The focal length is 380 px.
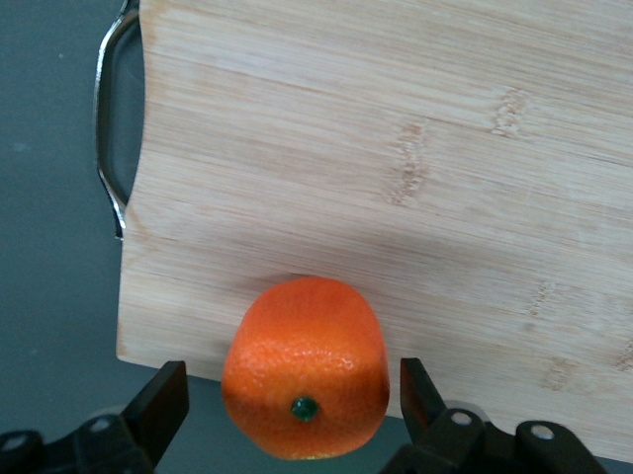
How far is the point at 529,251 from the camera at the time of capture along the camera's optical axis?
17.2cm

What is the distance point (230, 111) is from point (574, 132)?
14.1 cm

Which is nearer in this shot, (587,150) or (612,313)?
(587,150)

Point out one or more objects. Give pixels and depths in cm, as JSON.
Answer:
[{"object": "orange", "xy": [306, 365], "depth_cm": 13.2}]

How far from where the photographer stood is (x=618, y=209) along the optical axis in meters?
0.166

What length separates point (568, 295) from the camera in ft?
0.584

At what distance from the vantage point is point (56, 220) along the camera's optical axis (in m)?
0.184

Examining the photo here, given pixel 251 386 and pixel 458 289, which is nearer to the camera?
pixel 251 386

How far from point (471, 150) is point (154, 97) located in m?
0.133

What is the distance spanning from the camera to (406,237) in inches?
6.74

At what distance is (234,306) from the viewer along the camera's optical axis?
0.183 metres

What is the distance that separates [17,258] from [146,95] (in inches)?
4.37

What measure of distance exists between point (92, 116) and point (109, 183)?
0.030 m

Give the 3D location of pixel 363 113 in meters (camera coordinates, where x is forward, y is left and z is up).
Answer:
(0.156, -0.018, 0.052)

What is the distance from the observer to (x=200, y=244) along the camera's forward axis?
6.86 inches

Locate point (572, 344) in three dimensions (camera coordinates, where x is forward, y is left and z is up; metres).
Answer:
(0.186, -0.124, -0.050)

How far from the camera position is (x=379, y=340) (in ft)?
0.497

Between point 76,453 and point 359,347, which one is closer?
point 76,453
